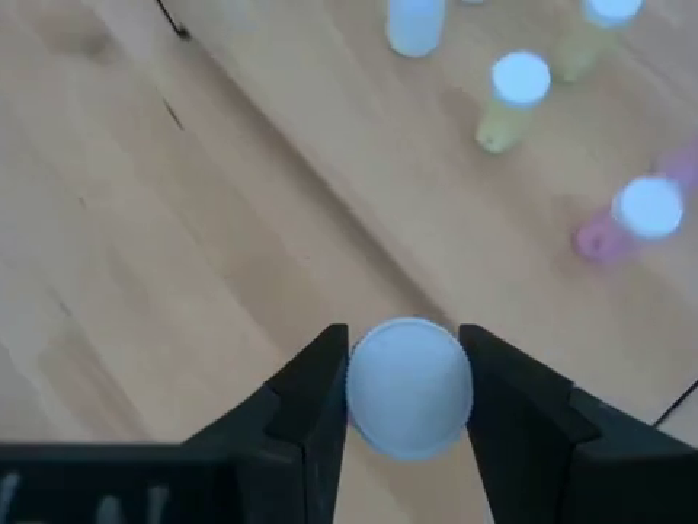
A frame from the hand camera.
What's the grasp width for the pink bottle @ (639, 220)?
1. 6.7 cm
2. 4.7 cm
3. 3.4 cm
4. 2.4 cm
4. 2.4 cm
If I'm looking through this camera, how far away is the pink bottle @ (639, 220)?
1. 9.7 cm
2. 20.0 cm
2. 20.0 cm
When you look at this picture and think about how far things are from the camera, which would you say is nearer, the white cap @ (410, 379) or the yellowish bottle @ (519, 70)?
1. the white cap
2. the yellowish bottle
1. the white cap
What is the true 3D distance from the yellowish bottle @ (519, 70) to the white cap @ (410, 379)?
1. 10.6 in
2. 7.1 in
2. 7.1 in
